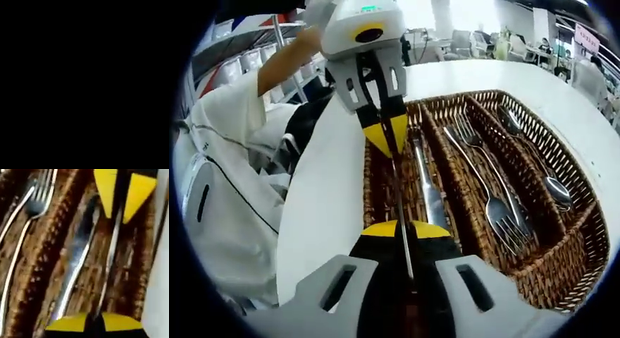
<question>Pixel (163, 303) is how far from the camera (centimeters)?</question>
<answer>15.9</answer>
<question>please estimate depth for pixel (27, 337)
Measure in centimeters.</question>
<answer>13.6</answer>
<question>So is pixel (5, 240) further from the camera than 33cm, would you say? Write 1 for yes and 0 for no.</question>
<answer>0</answer>
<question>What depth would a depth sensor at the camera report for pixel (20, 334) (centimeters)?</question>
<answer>12.0</answer>
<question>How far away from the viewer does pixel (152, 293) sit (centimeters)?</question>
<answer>16.3</answer>
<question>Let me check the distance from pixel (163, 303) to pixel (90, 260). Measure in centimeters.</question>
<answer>9.1</answer>
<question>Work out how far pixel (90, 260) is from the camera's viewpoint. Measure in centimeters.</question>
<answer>16.8</answer>
